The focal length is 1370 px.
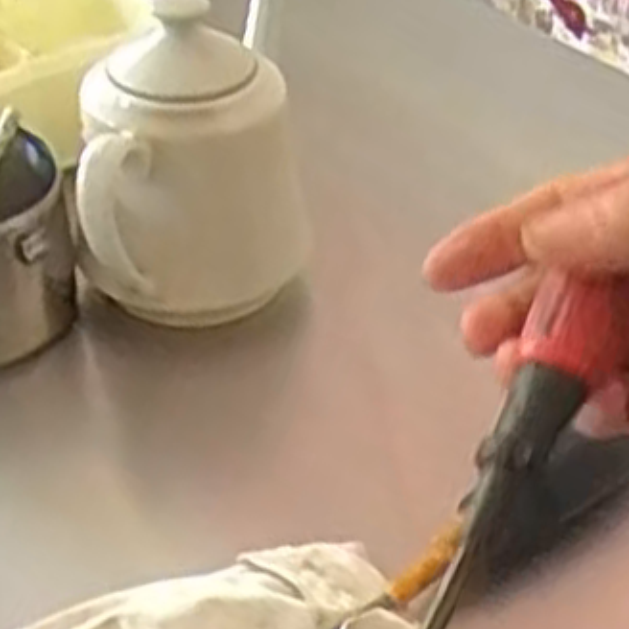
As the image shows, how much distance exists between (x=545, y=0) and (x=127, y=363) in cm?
112.8

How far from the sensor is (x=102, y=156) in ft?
1.657

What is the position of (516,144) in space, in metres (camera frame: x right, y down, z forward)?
(0.103, -0.086, 0.702)

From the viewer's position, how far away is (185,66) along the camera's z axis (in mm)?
537

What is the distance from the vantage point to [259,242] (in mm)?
572

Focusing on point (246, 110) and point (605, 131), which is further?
point (605, 131)

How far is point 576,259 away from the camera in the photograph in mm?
352

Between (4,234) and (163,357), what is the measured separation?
94mm

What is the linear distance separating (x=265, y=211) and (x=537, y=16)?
3.672 feet

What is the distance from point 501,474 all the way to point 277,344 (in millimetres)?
280

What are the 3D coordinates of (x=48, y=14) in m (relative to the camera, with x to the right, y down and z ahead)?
(-0.131, -0.148, 0.707)

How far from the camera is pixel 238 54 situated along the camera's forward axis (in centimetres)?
55.3

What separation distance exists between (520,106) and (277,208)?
7.75 inches

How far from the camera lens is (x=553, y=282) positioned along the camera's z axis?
1.165 feet

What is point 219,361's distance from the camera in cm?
60.0

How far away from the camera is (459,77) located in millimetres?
733

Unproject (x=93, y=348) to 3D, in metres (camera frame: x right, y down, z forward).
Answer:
(-0.093, 0.014, 0.587)

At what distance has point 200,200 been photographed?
545mm

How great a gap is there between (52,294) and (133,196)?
0.059m
